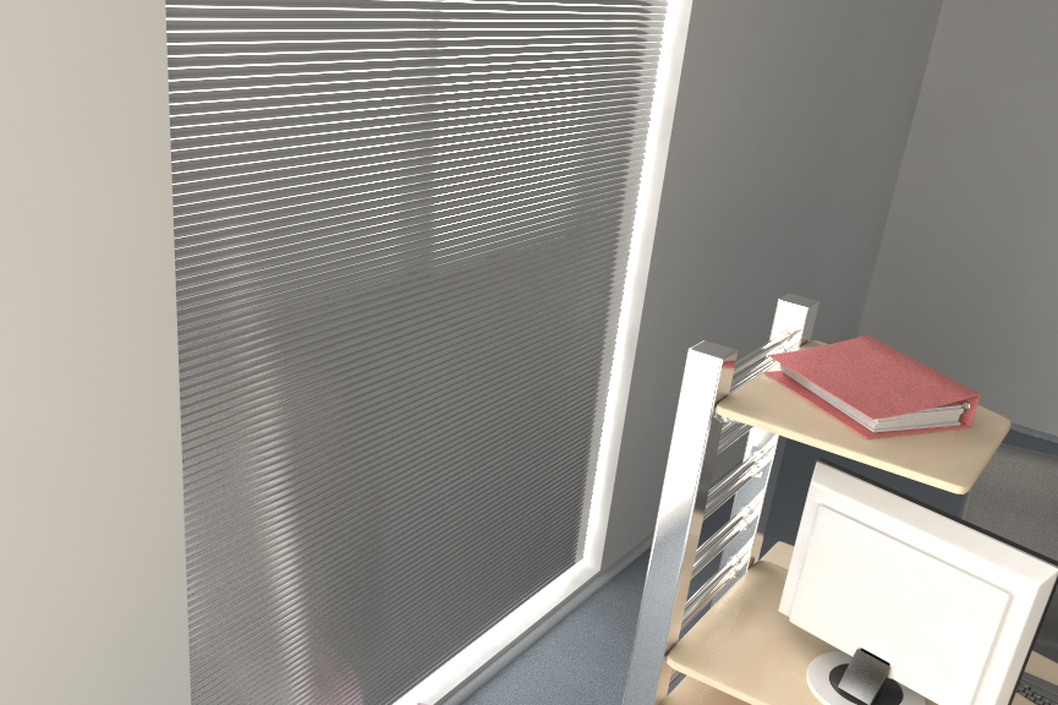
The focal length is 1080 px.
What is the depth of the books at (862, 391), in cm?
214.7
